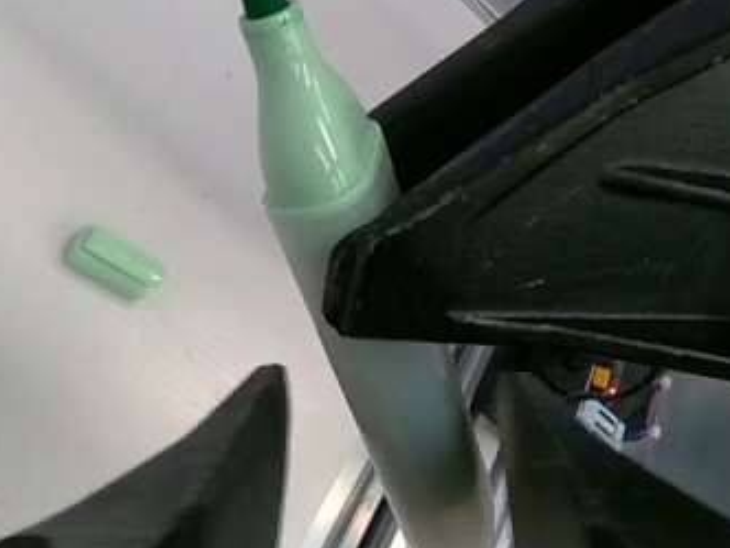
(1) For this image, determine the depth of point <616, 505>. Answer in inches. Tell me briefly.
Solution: 3.3 inches.
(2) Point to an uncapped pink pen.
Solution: I can't tell, because I don't see any uncapped pink pen.
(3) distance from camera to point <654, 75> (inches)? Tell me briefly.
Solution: The camera is 3.9 inches from point <654, 75>.
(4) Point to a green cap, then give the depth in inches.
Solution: <117, 260>, 16.7 inches
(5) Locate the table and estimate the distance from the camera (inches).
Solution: <38, 410>, 15.3 inches
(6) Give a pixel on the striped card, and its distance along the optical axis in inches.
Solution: This image doesn't seem to have a striped card in it.
